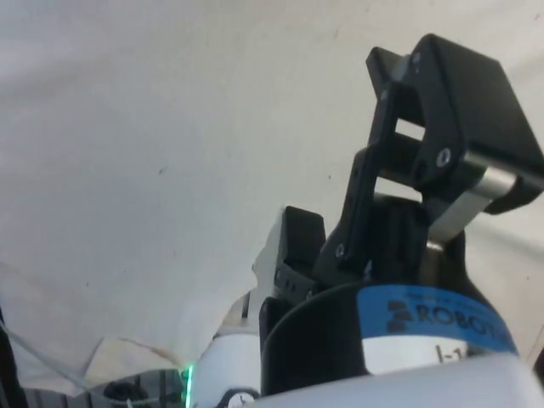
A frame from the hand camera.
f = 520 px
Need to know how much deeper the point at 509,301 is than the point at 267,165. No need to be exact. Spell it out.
fourteen centimetres

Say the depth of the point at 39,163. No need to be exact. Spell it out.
sixty-one centimetres

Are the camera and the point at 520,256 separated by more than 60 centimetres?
yes

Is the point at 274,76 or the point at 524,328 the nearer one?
the point at 274,76

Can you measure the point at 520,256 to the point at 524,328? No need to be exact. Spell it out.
fifteen centimetres

